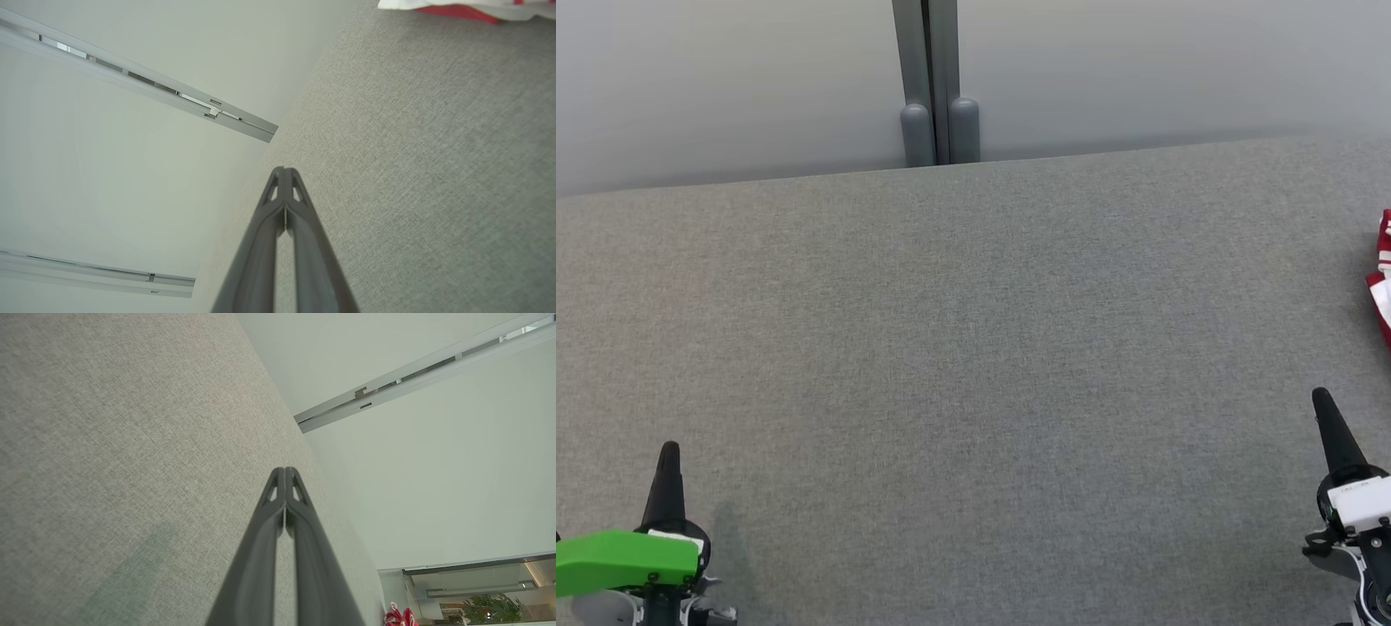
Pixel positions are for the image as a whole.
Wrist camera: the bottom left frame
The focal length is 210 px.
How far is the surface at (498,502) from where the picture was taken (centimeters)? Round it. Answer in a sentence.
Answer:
The distance between the lens and the surface at (498,502) is 74 centimeters.
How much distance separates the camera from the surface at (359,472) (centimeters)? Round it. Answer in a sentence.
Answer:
The distance from the camera to the surface at (359,472) is 79 centimeters.
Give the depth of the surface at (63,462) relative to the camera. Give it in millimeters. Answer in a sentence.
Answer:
The distance from the camera to the surface at (63,462) is 106 millimeters.
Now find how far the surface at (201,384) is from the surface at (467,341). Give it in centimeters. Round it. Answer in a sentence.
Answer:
Measured in 3D, the distance from the surface at (467,341) to the surface at (201,384) is 65 centimeters.
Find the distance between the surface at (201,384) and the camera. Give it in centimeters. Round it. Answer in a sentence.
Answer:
The z-distance from the camera to the surface at (201,384) is 21 centimeters.
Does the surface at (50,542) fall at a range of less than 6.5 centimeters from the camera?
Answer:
No.
